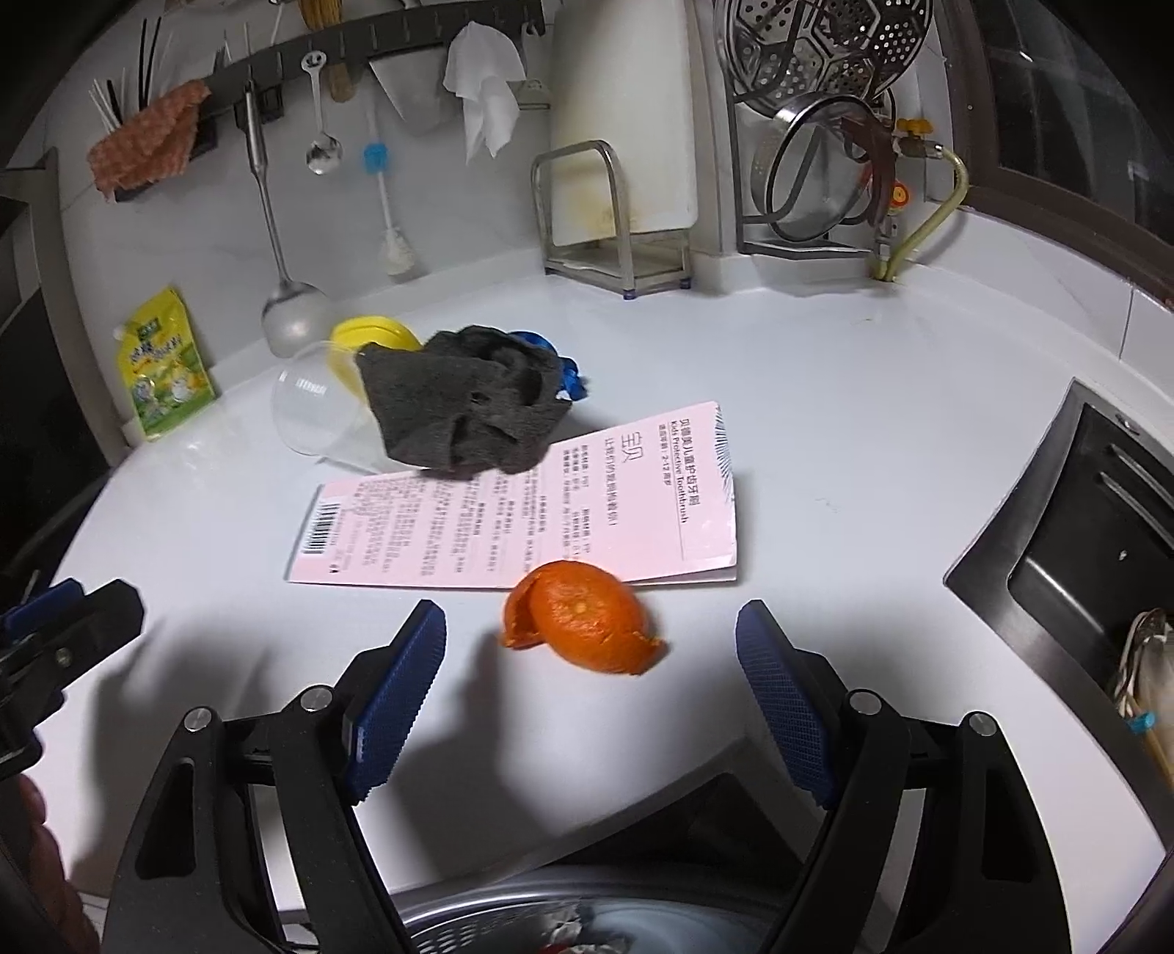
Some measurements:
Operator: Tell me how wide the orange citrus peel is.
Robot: 2.8cm
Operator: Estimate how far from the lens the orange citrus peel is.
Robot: 11.5cm
